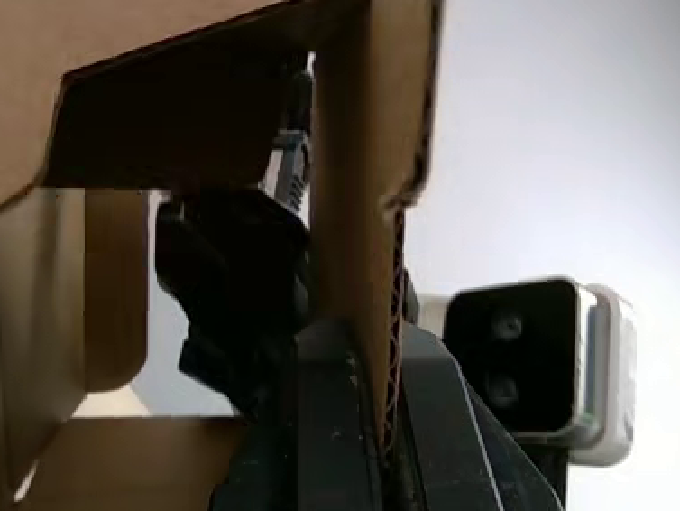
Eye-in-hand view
Find the distance between point (114, 33) and the camera. No need to be exact. Tell me briefly.
Answer: About 7 cm.
Can you tell how far point (323, 483) is from the camera? No need to be exact. Tell me briefly.
Answer: That's 6 cm.
How far is point (527, 510) from where the picture was taken? No need to be exact. Tell me briefly.
Answer: The camera is 6 cm from point (527, 510).
From where this photo was taken, how far away is point (397, 446)? No need to be exact. Tell me briefly.
Answer: The camera is 7 cm from point (397, 446).
I want to know how far point (626, 365) is from the camera. No need to be exact. Tell me briefly.
Answer: Point (626, 365) sits about 19 cm away.
Along the viewing direction, how far away is point (531, 499)? No need to be exact. Tell me briefly.
Answer: Somewhere near 7 cm.
How far does the camera sit from point (381, 414)? No need to be exact. Tell me briefly.
Answer: The camera is 7 cm from point (381, 414).
